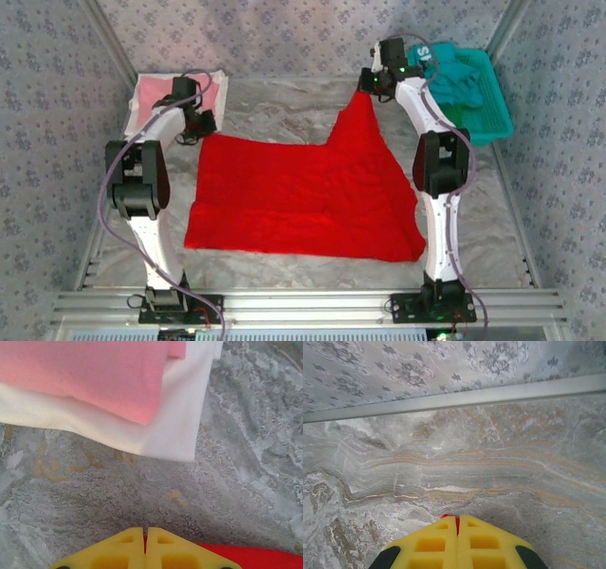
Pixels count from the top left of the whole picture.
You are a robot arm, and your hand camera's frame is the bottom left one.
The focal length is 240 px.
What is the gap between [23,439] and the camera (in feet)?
0.42

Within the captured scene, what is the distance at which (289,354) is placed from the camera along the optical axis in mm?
162

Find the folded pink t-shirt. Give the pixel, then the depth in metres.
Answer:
[64, 346], 0.098 metres

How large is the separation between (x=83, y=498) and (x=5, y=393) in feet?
0.22

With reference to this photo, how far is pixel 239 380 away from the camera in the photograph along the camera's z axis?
155 mm

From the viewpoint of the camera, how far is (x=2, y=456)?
0.13m

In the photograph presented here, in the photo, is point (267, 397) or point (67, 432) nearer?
point (67, 432)

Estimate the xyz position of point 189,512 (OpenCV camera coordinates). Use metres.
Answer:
(0.024, 0.036, 0.152)

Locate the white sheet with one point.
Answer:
[178,421]

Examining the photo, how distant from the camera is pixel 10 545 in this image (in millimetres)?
130

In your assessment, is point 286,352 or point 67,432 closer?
point 67,432

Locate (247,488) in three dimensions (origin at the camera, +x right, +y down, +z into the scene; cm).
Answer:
(6.2, 2.2, 15.9)

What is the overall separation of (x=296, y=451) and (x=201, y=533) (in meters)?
0.09

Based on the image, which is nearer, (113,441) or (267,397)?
(113,441)

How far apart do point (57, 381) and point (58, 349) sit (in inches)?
0.52

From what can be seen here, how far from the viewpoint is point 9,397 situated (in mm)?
110

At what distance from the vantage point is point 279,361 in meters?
0.16

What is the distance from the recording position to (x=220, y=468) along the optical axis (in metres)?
0.15

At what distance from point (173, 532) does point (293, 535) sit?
8.6 cm
